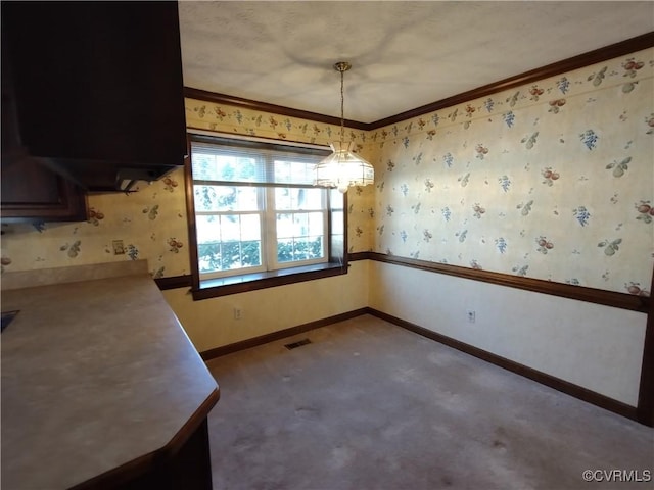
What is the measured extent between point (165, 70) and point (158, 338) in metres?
0.94

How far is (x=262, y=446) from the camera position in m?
1.90

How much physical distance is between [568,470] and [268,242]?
113 inches

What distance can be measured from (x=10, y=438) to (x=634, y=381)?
309cm

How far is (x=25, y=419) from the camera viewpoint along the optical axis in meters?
0.74

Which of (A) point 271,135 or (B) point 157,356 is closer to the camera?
(B) point 157,356

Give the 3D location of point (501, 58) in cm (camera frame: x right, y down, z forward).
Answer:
(121, -130, 220)

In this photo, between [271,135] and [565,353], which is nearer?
[565,353]

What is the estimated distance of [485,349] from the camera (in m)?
2.90

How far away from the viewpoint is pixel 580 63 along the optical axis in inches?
85.6

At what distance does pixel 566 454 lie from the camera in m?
1.81

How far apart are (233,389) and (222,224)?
4.92 feet

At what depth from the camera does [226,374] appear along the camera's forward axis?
2.72 metres

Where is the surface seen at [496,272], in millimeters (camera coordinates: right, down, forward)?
(1492, 239, 2787)

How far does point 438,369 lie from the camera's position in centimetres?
277

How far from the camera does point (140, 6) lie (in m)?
0.79

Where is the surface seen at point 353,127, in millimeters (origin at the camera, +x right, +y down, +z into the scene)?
(311, -1406, 3766)

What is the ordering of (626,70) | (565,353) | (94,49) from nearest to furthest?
(94,49) < (626,70) < (565,353)

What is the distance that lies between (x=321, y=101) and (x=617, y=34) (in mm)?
2138

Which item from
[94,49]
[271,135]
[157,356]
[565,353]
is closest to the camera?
[94,49]

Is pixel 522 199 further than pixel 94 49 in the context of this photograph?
Yes

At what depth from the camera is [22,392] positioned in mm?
846

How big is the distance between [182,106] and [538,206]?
2601 mm
